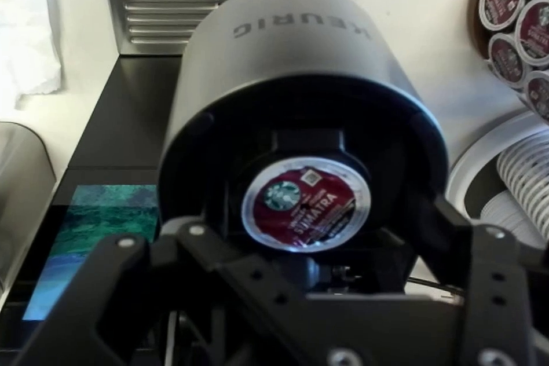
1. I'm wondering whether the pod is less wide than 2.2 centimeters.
Nope.
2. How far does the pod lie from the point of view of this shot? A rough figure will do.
17 centimeters.
